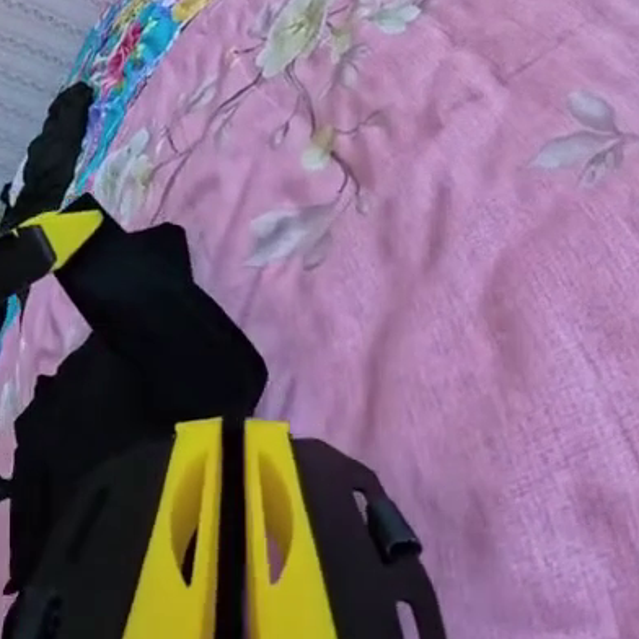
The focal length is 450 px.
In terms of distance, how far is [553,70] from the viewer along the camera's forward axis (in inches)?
5.99

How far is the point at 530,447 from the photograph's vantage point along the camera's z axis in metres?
0.112

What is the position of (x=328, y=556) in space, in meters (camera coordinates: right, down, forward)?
(0.003, 0.041, 0.073)

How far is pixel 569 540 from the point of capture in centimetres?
9.7

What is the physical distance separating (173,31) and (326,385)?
0.547m

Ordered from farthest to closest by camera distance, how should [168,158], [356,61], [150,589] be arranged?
[168,158]
[356,61]
[150,589]

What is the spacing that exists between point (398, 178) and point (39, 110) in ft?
5.404

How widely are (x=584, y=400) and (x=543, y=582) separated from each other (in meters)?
0.047

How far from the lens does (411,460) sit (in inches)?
5.22

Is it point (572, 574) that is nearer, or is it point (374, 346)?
point (572, 574)

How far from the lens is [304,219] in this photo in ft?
0.700

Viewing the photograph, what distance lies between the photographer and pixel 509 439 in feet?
0.381

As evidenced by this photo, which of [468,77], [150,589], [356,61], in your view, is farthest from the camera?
[356,61]

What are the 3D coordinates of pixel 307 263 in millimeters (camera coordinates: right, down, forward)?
(-5, -25, 200)

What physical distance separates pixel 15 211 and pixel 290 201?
960mm

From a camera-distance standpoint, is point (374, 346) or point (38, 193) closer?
point (374, 346)

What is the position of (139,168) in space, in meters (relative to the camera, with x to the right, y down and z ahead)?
(-0.148, -0.136, 0.369)

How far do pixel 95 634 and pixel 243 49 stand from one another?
14.02 inches

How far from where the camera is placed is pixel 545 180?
0.139 metres

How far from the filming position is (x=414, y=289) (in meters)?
0.158

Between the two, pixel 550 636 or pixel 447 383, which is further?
pixel 447 383

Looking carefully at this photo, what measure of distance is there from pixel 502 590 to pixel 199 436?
0.088 m

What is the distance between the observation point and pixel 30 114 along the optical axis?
132.0 centimetres
